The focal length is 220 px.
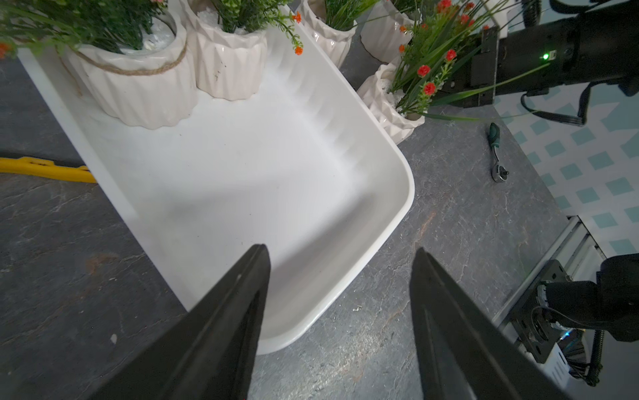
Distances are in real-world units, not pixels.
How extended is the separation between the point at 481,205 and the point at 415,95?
0.263m

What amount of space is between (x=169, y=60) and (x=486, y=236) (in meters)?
0.496

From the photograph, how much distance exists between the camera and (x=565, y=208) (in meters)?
0.533

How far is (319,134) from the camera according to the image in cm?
31.0

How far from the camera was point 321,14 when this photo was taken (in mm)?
341

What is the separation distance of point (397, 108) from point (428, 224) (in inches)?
6.82

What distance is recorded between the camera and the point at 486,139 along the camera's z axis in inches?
20.04

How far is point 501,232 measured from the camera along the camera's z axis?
0.404m

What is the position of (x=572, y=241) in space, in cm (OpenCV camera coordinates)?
(54.4, 9.9, 48.0)

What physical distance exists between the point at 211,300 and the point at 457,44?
310mm

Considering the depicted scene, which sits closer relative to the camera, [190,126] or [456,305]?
[456,305]

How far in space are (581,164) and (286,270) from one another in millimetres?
686

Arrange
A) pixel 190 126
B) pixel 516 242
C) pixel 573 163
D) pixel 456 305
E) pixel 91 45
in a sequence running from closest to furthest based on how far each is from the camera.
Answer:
pixel 456 305 < pixel 91 45 < pixel 190 126 < pixel 516 242 < pixel 573 163

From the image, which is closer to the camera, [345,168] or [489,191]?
[345,168]

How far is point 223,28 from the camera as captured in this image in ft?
0.714

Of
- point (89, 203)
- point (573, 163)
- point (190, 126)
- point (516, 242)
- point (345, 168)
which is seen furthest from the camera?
point (573, 163)

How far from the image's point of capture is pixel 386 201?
0.272m

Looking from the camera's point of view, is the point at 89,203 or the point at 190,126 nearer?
the point at 89,203

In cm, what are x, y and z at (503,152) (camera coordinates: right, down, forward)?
(41.9, -8.5, 51.0)

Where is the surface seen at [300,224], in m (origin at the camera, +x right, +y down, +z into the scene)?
(-0.025, 0.036, 0.273)

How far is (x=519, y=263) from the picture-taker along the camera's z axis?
39.3 cm

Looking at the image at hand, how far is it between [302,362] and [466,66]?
334mm

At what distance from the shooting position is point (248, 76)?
261 millimetres
